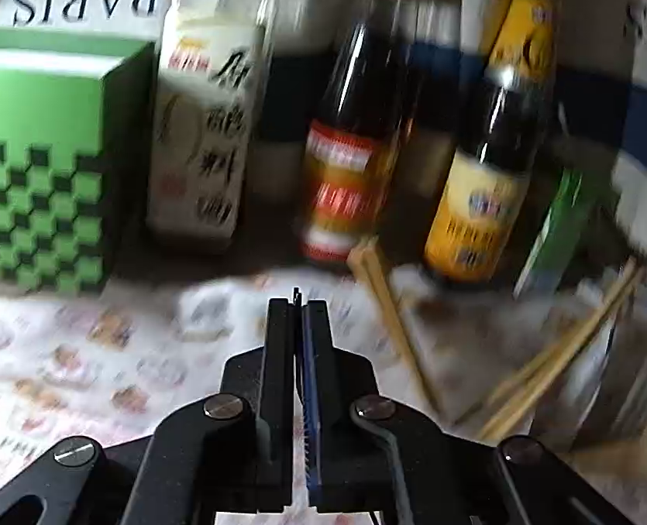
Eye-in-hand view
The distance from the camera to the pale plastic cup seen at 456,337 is 35.3 cm.
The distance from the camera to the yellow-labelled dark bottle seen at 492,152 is 30.3 cm.
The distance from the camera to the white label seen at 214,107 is 26.3 cm.
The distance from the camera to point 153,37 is 30.4 cm.
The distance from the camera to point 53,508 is 5.6 cm.
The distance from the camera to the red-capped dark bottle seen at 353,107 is 28.2 cm.
